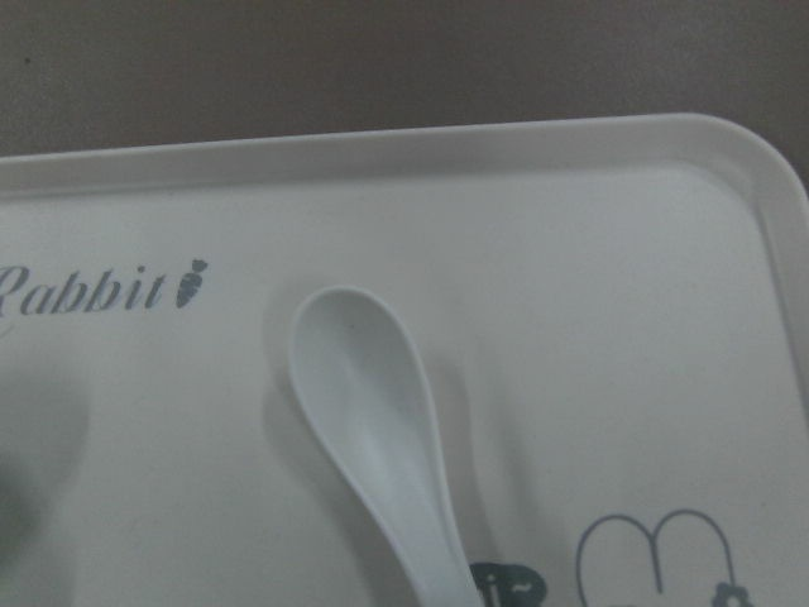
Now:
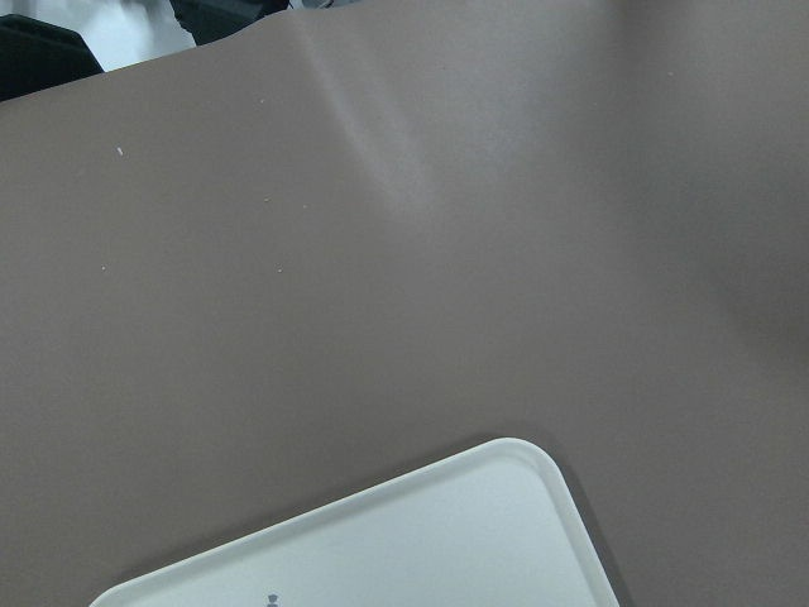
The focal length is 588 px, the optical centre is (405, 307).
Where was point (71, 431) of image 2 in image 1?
out of view
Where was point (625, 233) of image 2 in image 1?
out of view
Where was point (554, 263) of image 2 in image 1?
out of view
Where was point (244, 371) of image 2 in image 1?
out of view
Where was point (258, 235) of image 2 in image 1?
out of view
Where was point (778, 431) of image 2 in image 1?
out of view
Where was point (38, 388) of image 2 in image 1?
out of view
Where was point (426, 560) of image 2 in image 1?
[492, 290]
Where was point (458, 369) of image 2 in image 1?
[640, 18]
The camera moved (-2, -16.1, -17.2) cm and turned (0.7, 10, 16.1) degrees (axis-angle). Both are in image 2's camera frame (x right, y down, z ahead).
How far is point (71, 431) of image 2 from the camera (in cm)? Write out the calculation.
Same point in image 1: out of view, so can't triangulate
Depth by eye ≈ 37.9 cm
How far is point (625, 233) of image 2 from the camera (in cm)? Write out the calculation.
Same point in image 1: out of view, so can't triangulate
Depth by eye ≈ 43.5 cm
